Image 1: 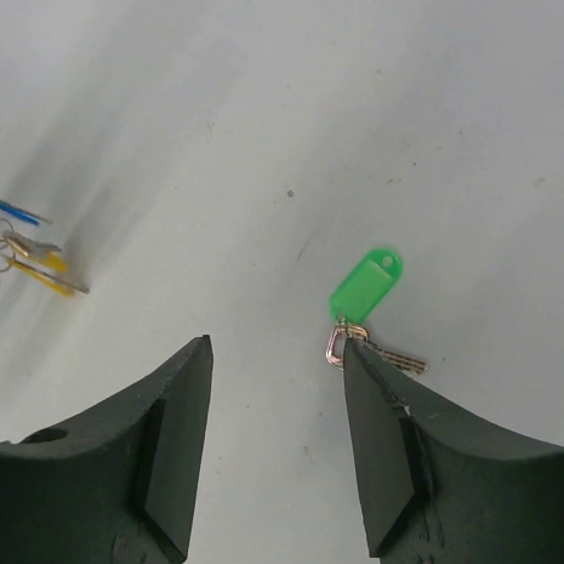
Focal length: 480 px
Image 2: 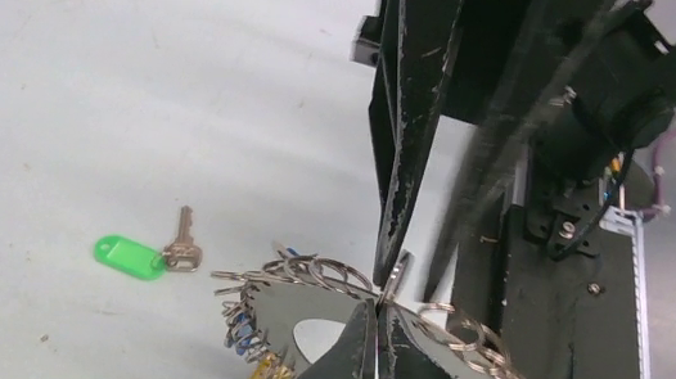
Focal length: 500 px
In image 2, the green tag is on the left.
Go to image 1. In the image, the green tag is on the right.
